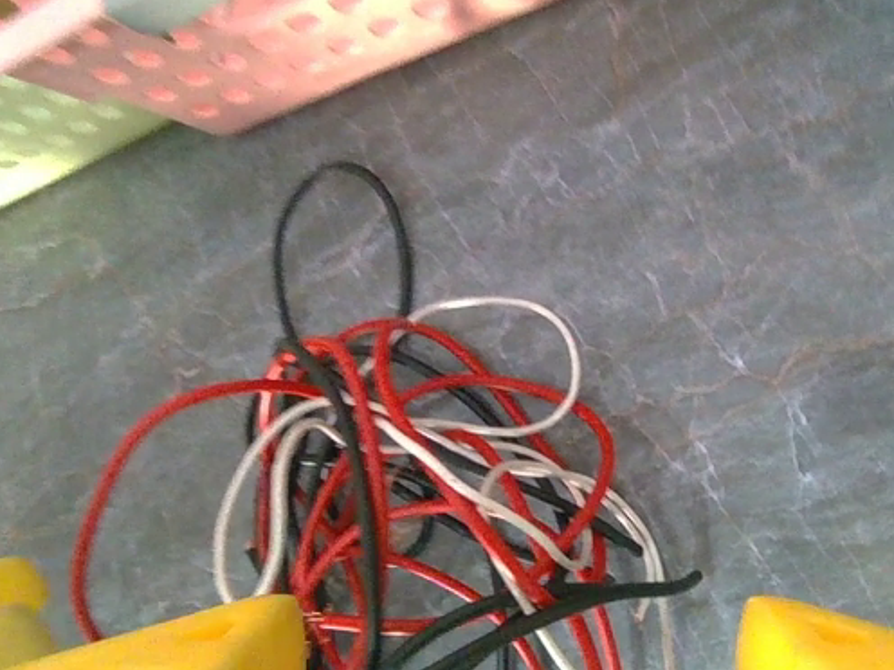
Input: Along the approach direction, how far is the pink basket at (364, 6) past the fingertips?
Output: 13.3 centimetres
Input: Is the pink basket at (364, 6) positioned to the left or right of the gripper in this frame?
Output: left
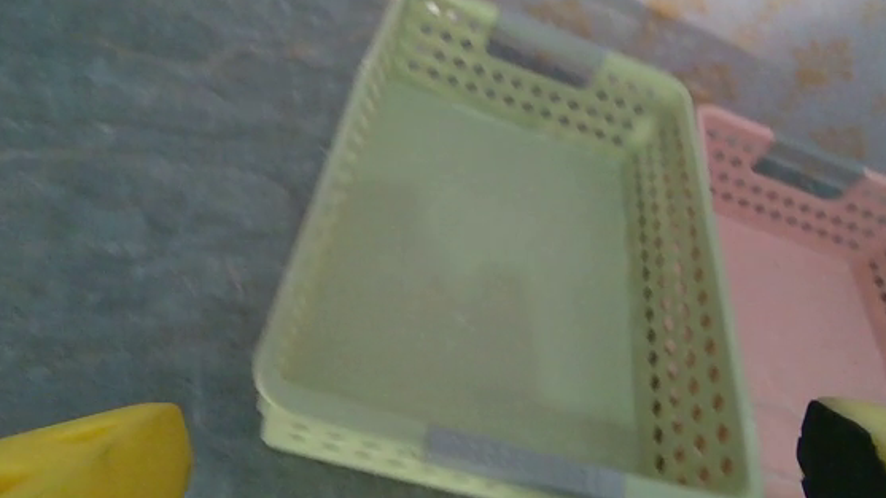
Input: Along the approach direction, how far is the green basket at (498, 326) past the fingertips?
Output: 21.9 centimetres
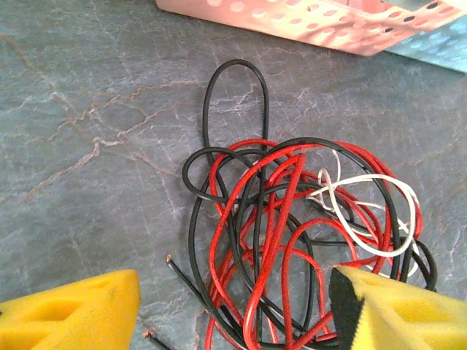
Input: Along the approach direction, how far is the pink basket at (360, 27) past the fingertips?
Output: 15.5 centimetres
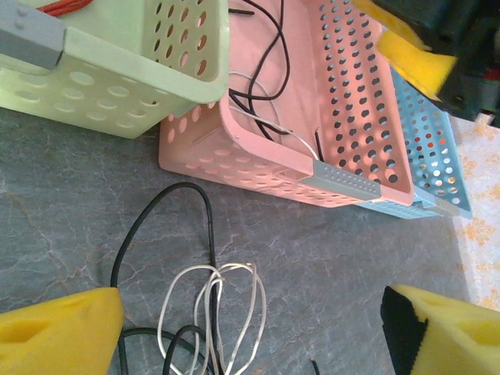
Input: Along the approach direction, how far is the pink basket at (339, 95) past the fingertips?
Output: 27.9 centimetres
